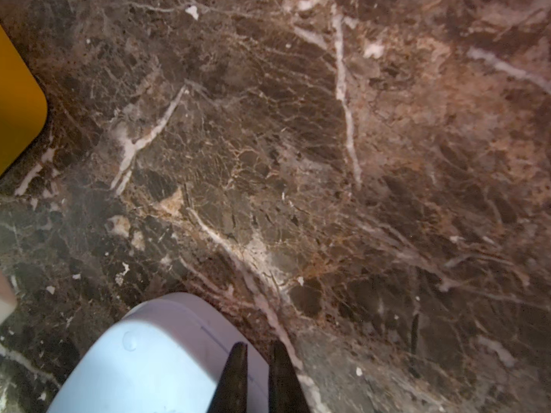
Does pixel column 11, row 136 lie beyond 9 cm of the camera? Answer yes or no.
=> Yes
Which is further into the scene, pixel column 335, row 311 or pixel column 87, row 78? Tell me briefly.
=> Probably pixel column 87, row 78.
How far apart are pixel column 335, row 311 and pixel column 253, row 191 in real space, point to point, in cm? Answer in a sentence.
=> My estimate is 6.8 cm.
How far back from the lens is pixel column 387, row 70, in cm? Tell me briefly.
=> Depth: 12.9 cm.
How far away does pixel column 253, row 191 sit from the point where this was shot, in cm? Answer in a sentence.
=> Pixel column 253, row 191 sits about 13.4 cm away.
How far is it from pixel column 131, row 215 over to pixel column 387, row 70, in cm? Tell me briefly.
=> Approximately 15.3 cm.
Could you estimate how far pixel column 285, row 102 is from the camera, in cm? Tell me briefly.
=> Maybe 13.4 cm.
